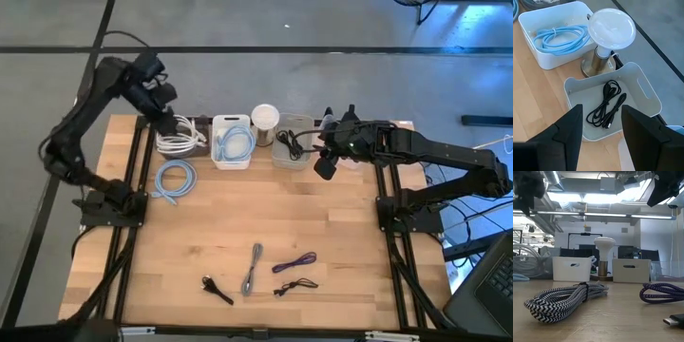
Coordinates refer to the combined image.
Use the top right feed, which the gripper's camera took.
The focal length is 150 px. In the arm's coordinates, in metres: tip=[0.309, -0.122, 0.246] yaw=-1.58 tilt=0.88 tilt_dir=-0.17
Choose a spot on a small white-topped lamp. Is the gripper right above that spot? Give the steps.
Small white-topped lamp: at (611, 28)
Spot straight below the gripper: (571, 150)
Offset right in the picture ≈ 0.050 m
Offset up in the picture ≈ 0.199 m
Picture right, in the arm's axes = (cos(yaw), sin(yaw)) = (cos(-1.58), sin(-1.58)) = (-0.009, -1.000)
Picture up, in the arm's axes = (-sin(yaw), cos(yaw)) = (1.000, -0.009)
Move = offset right × picture right + offset up × picture up = 0.050 × (-0.009, -1.000) + 0.199 × (1.000, -0.009) = (0.199, -0.052) m
New position = tip + move = (0.309, -0.122) + (0.199, -0.052) = (0.508, -0.174) m
Length of the move = √(0.199² + (-0.052)²) = 0.206 m
Lined up (within 0.02 m)? 0.206 ≥ 0.02, so no
